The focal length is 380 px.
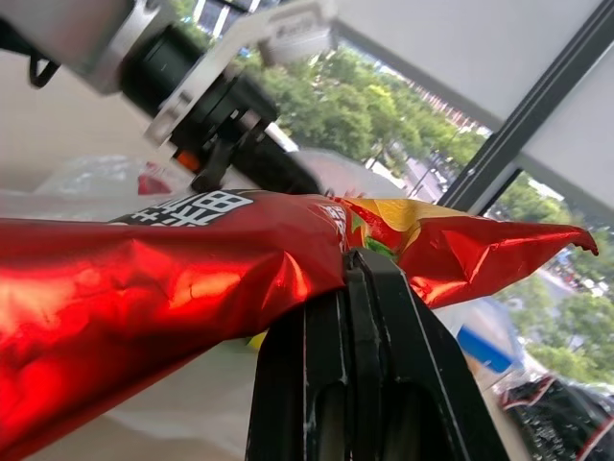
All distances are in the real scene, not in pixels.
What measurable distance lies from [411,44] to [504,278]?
2.682 feet

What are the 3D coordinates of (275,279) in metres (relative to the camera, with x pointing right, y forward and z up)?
(-0.004, 0.061, -0.008)

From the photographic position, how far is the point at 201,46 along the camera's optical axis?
198 mm

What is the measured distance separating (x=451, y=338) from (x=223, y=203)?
0.054 m

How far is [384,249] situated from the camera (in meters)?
0.125

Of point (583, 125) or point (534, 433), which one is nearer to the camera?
point (534, 433)

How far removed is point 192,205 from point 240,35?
12.0 cm

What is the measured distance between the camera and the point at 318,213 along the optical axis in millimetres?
99

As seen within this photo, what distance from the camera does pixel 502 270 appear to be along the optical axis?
10.8 cm

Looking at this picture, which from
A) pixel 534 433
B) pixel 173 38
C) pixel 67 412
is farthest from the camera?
pixel 534 433

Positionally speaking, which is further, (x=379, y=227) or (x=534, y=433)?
(x=534, y=433)

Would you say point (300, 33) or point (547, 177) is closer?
point (300, 33)

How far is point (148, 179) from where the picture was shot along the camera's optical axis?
33.3 cm

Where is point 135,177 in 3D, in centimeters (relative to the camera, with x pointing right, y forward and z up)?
(-14.6, 33.2, 4.8)

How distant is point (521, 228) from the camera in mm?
110

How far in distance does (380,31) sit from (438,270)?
0.854 meters

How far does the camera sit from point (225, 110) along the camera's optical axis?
19.1cm

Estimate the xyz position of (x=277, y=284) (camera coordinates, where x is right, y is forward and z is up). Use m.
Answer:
(-0.004, 0.061, -0.009)

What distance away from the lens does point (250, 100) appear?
0.193 m

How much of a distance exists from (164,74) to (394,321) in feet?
0.581

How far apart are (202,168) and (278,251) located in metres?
0.151

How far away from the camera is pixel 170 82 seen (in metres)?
0.188

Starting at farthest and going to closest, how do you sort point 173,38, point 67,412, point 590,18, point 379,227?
point 590,18 → point 173,38 → point 379,227 → point 67,412
